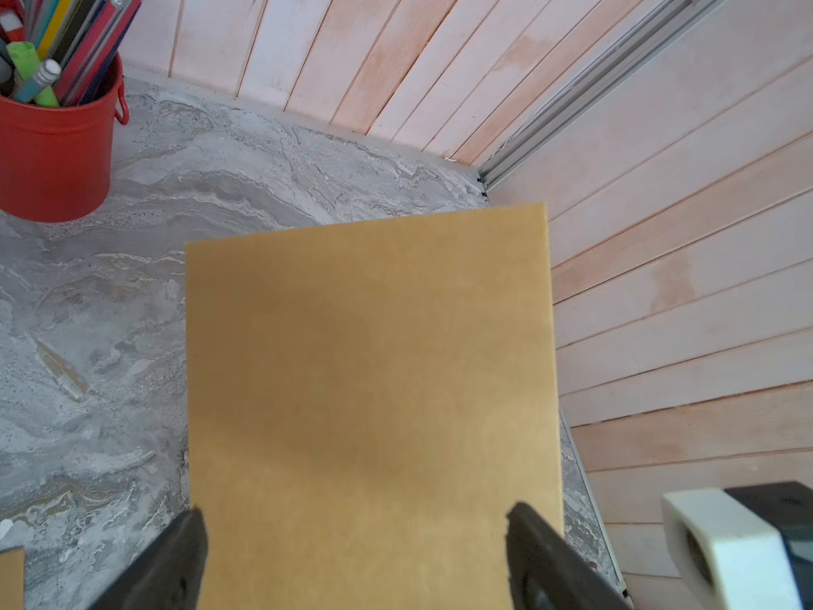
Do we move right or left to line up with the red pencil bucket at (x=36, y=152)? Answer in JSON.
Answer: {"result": "left"}
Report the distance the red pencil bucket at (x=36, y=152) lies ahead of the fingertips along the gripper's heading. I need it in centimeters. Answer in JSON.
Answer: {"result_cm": 19.6}
